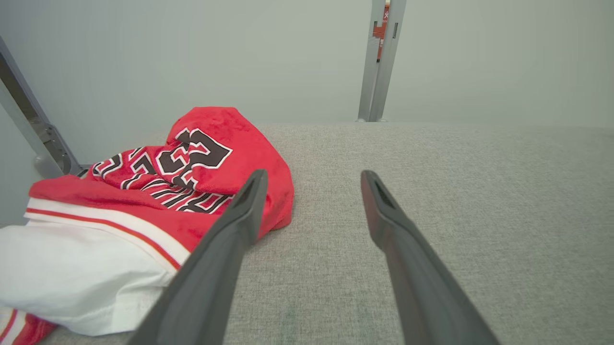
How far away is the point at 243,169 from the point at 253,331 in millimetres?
133

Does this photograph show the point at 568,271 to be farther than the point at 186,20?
No

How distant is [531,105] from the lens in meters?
0.71

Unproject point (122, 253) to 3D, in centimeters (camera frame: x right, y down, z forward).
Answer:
(-12.9, 6.1, 15.8)

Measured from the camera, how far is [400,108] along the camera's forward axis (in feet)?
2.34

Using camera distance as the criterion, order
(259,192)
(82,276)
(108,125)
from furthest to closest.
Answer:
(108,125) → (82,276) → (259,192)

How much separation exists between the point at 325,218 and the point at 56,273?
7.73 inches

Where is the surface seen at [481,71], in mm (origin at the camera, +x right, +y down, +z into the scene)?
(492, -266, 649)

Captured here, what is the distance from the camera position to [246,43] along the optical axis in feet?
1.98

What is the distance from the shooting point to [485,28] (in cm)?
58.6

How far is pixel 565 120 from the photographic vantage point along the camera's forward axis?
0.74 meters

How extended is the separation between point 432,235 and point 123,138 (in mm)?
912

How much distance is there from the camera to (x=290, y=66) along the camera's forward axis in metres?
0.64

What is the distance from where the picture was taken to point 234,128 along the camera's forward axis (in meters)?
0.27

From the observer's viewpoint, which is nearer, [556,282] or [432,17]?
[556,282]

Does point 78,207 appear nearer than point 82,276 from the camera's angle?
No

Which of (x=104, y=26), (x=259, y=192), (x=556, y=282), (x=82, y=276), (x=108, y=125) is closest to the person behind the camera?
(x=259, y=192)

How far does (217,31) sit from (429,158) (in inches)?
22.92

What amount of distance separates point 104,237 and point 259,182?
0.526 feet

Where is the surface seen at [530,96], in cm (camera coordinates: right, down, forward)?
(68.1, -21.2, 69.3)

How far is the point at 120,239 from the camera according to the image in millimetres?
169

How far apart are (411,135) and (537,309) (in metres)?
0.26

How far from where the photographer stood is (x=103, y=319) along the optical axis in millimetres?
142
